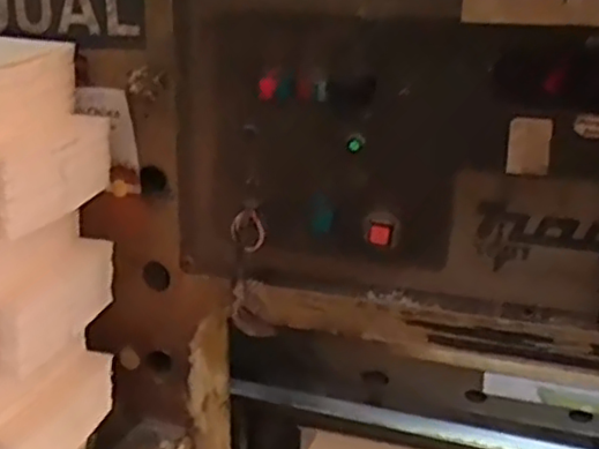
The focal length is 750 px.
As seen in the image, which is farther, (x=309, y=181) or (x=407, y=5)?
(x=309, y=181)

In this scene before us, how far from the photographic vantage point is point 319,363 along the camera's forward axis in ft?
2.540

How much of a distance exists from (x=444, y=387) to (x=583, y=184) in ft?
1.033

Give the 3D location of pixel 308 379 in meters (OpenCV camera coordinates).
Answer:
(0.010, 0.164, 0.806)

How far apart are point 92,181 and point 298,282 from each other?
192mm

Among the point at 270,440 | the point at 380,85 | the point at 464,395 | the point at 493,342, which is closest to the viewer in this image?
the point at 380,85

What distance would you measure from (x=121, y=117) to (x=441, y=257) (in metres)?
0.306

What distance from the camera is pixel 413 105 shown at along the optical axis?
1.779 feet

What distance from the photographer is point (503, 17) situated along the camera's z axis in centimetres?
49.8

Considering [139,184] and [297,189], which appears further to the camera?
[139,184]

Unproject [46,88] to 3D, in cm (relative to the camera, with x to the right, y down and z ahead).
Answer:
(-19.8, -10.7, 58.4)

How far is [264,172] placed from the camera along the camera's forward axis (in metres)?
0.589

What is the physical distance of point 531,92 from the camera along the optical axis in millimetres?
509

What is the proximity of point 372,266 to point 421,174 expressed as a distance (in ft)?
0.266

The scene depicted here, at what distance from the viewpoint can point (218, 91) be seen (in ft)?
1.904

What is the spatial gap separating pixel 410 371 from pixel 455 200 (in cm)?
25.9

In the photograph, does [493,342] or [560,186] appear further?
[493,342]

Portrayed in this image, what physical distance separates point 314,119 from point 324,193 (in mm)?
58

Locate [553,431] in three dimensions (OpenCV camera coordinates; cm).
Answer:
(25.0, 20.3, 75.1)

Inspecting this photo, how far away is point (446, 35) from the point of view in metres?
0.513

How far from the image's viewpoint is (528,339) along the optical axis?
609mm

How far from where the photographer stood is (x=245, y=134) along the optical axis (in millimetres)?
585

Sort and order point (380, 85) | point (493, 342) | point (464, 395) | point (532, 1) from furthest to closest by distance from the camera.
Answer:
1. point (464, 395)
2. point (493, 342)
3. point (380, 85)
4. point (532, 1)
